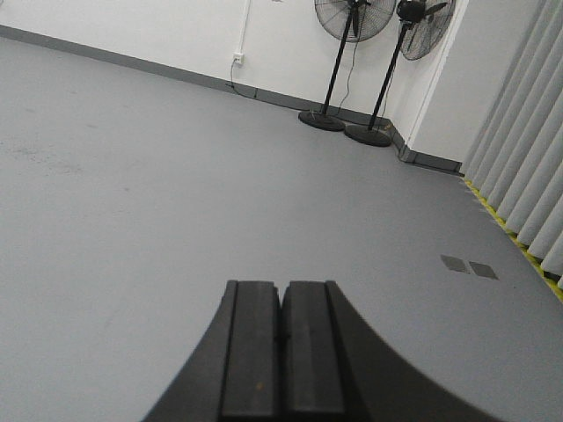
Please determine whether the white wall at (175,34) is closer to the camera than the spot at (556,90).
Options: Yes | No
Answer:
No
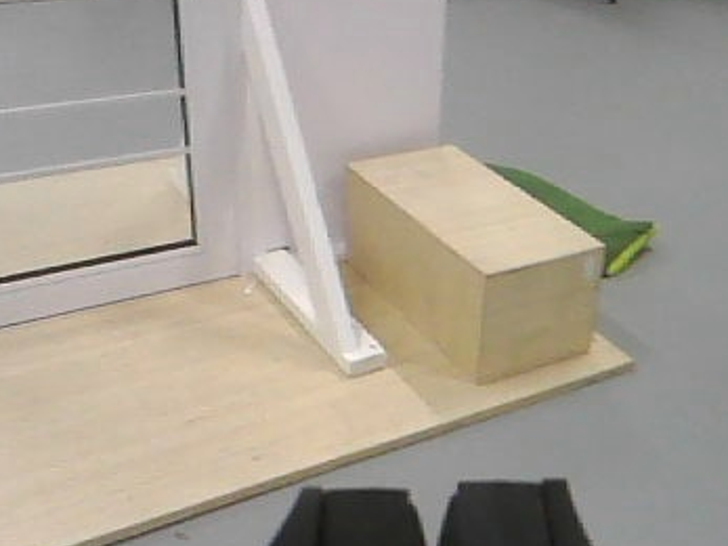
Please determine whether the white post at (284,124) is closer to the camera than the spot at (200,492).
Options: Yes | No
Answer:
No
